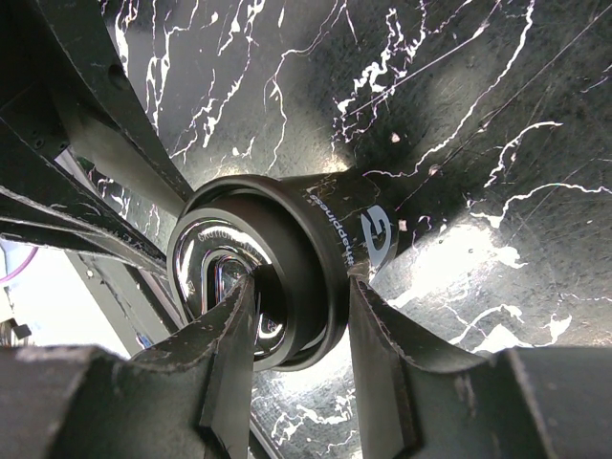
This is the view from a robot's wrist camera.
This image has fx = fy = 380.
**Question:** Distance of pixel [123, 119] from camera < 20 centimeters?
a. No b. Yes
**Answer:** b

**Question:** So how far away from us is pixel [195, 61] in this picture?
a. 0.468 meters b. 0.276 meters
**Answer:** b

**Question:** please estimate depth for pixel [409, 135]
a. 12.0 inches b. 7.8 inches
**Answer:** b

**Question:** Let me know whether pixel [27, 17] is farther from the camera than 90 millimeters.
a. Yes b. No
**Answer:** a

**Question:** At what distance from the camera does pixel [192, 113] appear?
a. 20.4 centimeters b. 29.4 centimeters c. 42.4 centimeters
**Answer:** b

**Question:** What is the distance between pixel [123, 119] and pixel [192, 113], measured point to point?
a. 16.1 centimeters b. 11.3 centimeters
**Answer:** a

